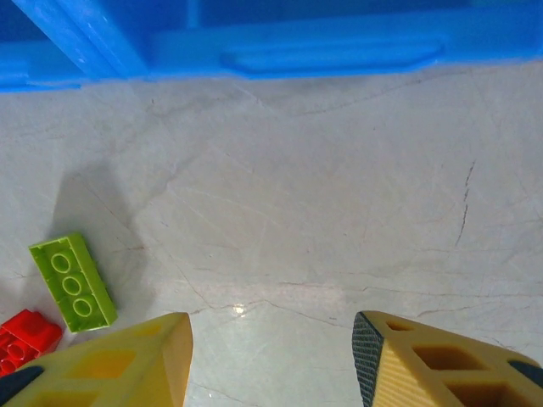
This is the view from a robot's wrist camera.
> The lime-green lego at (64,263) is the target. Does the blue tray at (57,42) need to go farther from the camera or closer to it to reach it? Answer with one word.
farther
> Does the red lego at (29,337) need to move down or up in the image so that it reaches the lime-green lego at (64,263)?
up
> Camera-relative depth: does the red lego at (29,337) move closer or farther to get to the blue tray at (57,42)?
closer
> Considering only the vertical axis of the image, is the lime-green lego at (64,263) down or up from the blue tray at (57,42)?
down
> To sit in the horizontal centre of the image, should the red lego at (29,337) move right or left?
right
